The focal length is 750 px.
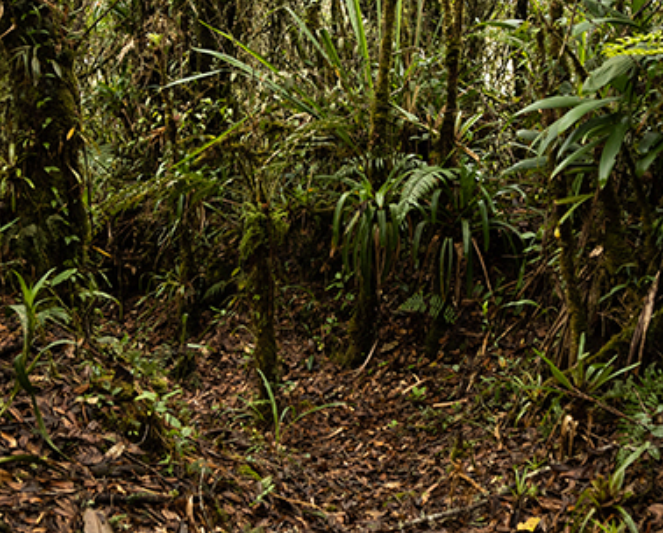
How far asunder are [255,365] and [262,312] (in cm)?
27

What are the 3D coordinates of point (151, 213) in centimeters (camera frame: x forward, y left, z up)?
(427, 99, 31)

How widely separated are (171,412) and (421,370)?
122 centimetres

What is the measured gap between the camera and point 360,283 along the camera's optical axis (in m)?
3.65

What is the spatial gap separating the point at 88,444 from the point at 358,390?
146 cm

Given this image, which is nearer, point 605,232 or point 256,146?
point 605,232

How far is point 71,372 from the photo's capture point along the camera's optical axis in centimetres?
259

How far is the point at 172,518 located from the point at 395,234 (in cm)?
173

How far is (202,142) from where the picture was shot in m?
4.30

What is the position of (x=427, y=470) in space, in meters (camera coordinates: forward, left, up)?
(2.93, -0.37, -0.77)

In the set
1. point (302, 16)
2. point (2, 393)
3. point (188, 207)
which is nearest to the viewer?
point (2, 393)

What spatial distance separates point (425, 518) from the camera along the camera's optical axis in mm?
2609

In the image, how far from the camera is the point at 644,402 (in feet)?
8.19

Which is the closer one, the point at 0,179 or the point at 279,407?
the point at 0,179

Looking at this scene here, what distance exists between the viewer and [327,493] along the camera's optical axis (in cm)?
281

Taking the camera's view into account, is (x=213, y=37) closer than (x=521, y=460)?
No

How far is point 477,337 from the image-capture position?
11.5 feet

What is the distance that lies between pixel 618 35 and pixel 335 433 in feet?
6.76

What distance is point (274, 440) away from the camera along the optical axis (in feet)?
10.4

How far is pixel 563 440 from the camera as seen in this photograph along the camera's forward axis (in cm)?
256

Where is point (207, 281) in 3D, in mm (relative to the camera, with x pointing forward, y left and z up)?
(4141, 654, -68)

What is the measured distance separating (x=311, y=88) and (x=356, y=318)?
1424 mm

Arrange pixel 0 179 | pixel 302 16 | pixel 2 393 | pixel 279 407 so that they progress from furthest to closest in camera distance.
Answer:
pixel 302 16, pixel 279 407, pixel 0 179, pixel 2 393
